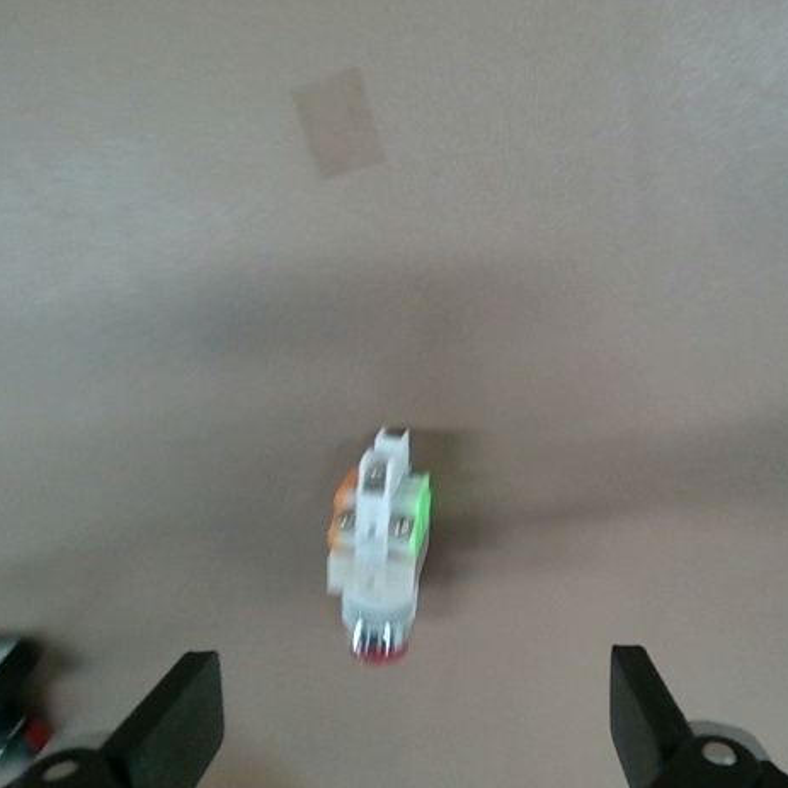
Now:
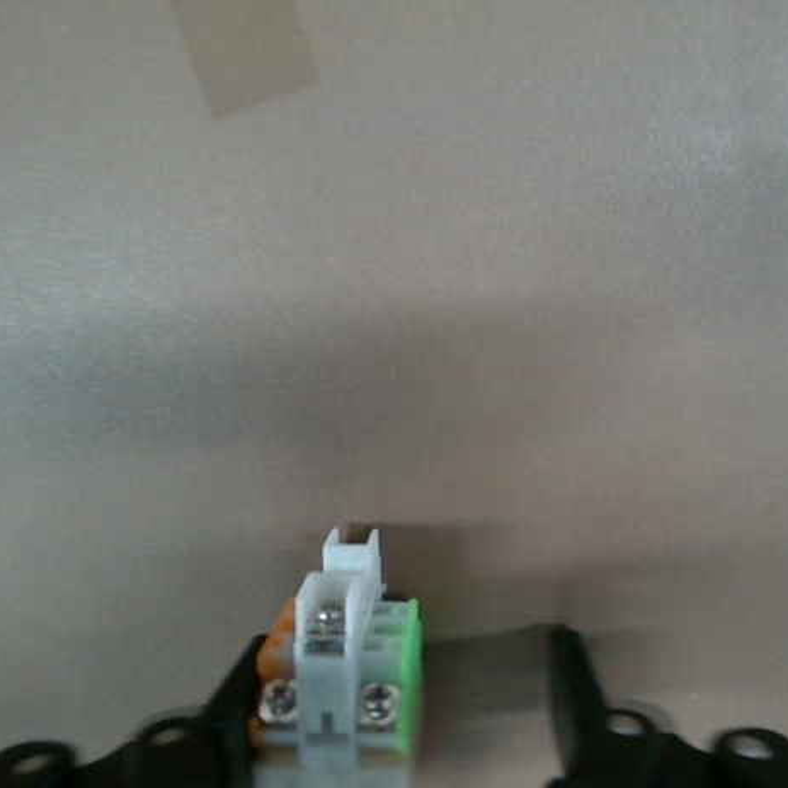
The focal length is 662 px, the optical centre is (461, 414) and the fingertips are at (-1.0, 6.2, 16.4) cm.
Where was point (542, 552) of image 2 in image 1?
[510, 451]
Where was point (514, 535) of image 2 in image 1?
[493, 439]
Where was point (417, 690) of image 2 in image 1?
[425, 523]
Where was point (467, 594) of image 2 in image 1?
[461, 477]
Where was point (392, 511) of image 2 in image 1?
[417, 420]
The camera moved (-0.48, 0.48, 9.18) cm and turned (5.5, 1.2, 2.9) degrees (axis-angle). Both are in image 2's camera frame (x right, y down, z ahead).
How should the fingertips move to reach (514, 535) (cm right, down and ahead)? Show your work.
Match in image 1: (493, 439)
Lens distortion: small
Corrected for the turn = (493, 439) rotated by (-5.5, -1.2, -2.9) degrees = (482, 502)
Shift in y = 502 - 535 = -33 px
Pixels from centre = 502 - 414 = 88 px
Depth = (focal length × move down - pixels from centre × move ahead) / shift = (662 × 0.48 - 88 × 9.18) / (-33) = (317.76 - 807.84) / (-33) = -490.08 / (-33) = 14.9 cm
Right of the camera = (x - centre x) × depth / focal length = (514 - 461) × 14.9 / 662 = 1.2 cm
Down from the camera = (y - centre y) × depth / focal length = (535 - 414) × 14.9 / 662 = 2.7 cm
From the fingertips = (right, down, depth) - fingertips = (1.2, 2.7, 14.9) - (-1.0, 6.2, 16.4) = (2.2, -3.5, -1.5) cm
Between the fingers? no
